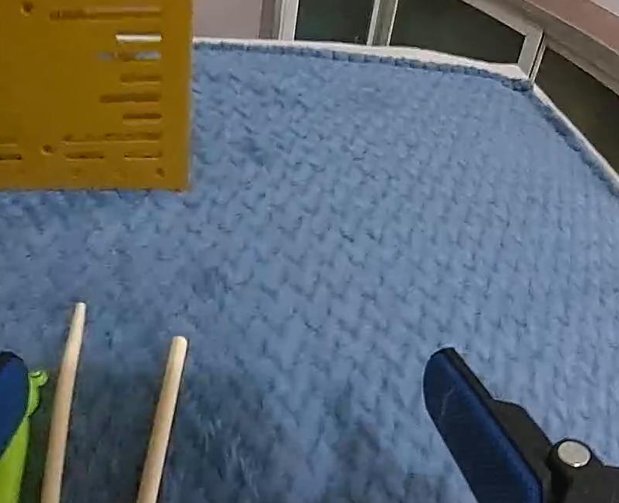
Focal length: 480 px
the point at <248, 323> vs the point at <218, 12> farther - The point at <218, 12>
the point at <82, 219> vs the point at <18, 289> depth delta - 3.6cm
depth order the point at <197, 147> vs the point at <520, 415> - farther - The point at <197, 147>
distance the point at <248, 323> to the point at <82, 219> - 9.9cm
distance between the point at <208, 124> and the point at <18, 289> - 16.2cm
d(the point at <197, 147>, the point at <218, 12>) - 101.9cm
range to the point at <208, 124> - 29.2cm
